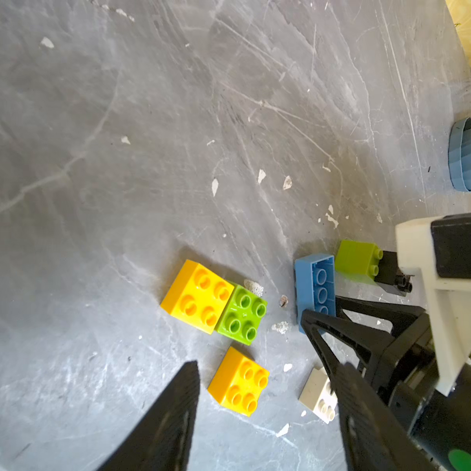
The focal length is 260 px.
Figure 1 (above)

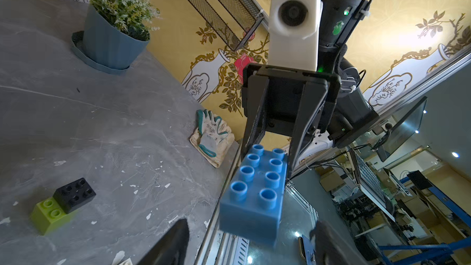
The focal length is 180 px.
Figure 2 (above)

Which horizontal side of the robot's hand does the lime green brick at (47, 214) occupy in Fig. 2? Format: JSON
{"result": "left"}

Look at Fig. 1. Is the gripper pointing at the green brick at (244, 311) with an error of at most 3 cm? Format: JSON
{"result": false}

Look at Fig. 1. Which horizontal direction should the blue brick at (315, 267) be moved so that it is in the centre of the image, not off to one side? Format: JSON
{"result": "left"}

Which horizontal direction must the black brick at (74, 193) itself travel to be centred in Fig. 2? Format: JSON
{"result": "right"}

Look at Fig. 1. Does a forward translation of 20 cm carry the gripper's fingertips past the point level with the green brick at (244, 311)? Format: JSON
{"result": true}

